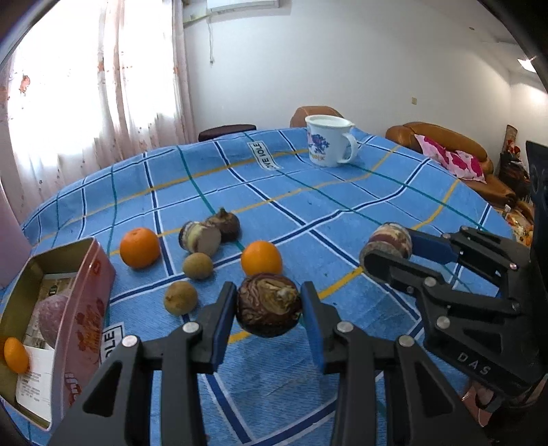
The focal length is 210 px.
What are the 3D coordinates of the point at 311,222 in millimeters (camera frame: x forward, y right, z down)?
(241, 50, -14)

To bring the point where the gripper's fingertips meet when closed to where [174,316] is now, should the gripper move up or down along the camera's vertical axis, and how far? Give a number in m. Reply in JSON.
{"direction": "down", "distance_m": 0.032}

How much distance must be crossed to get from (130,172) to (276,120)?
88.87 inches

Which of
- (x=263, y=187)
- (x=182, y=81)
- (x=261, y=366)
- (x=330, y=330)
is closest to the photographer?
(x=330, y=330)

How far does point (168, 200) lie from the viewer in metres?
0.312

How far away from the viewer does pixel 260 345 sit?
0.431ft

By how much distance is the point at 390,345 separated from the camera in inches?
2.58

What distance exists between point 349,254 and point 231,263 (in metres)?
0.117

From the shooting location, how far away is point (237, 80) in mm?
1924

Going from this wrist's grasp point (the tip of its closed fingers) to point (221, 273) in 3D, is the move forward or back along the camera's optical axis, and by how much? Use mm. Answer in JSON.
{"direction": "forward", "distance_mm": 59}

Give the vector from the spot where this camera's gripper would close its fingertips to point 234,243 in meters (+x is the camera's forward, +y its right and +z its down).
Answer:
(0.094, -0.036, -0.025)

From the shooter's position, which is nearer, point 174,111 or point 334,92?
point 174,111

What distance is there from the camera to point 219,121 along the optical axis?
2219 millimetres

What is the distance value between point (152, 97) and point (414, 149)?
2741 millimetres

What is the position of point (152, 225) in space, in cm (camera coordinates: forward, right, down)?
(25.6, -15.7, -1.2)

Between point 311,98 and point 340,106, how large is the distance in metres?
0.367

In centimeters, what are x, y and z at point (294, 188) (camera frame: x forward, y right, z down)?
(31.8, 4.0, -7.2)

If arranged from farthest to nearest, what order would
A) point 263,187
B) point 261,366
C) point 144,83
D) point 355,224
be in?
point 144,83 → point 263,187 → point 355,224 → point 261,366

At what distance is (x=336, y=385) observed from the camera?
0.335ft

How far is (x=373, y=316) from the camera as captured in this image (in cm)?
14.0

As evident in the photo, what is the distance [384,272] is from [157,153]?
43.5cm

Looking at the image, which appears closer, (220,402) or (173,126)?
(220,402)

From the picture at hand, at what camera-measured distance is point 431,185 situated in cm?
28.0

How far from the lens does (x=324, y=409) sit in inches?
3.56

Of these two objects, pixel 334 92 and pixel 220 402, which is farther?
pixel 334 92

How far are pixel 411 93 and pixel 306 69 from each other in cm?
144.5

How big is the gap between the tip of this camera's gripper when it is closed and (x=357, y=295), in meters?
0.081
